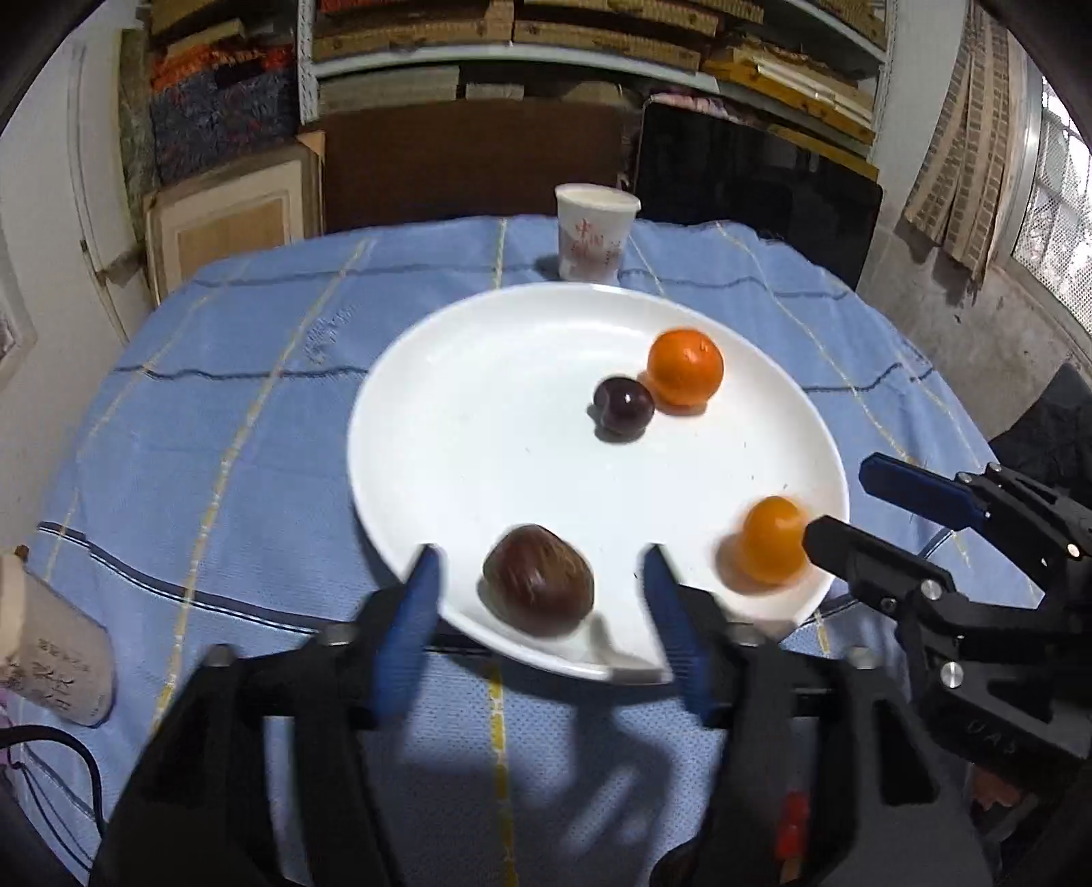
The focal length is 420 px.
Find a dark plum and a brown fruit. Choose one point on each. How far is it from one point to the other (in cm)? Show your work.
Dark plum: pixel (622, 404), depth ~ 21.0 cm
Brown fruit: pixel (537, 590), depth ~ 13.2 cm
Difference in the image plane ~ 8.1 cm
Depth difference = 21.0 - 13.2 = 7.8 cm
Distance = sqrt(difference in the image plane**2 + depth difference**2) = sqrt(8.1**2 + 7.8**2) = 11.2 cm
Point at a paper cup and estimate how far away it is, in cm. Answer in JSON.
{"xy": [594, 235], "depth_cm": 30.8}
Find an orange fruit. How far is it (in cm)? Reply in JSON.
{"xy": [772, 537], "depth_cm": 14.7}
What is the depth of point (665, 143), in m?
0.869
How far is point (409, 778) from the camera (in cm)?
11.4
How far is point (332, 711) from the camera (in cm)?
5.2
